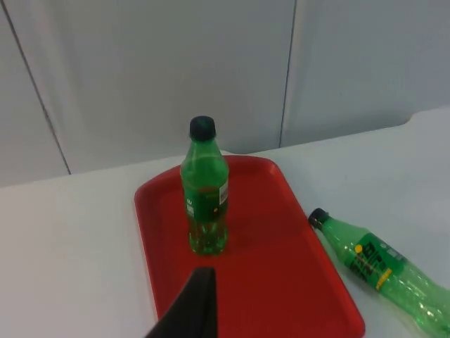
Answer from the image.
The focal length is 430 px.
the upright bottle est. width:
5.7 cm
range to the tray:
61.3 cm
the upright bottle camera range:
52.5 cm
